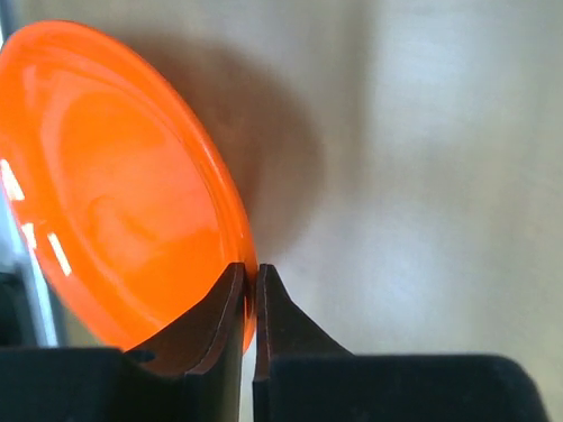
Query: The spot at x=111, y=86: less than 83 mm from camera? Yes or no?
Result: No
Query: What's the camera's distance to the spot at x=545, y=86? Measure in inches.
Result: 6.4
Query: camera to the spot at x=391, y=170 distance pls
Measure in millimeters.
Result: 185
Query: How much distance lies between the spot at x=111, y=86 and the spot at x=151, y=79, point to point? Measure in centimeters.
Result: 3.3
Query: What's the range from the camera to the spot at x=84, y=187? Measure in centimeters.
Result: 19.5
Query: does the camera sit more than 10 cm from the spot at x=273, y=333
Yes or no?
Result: No
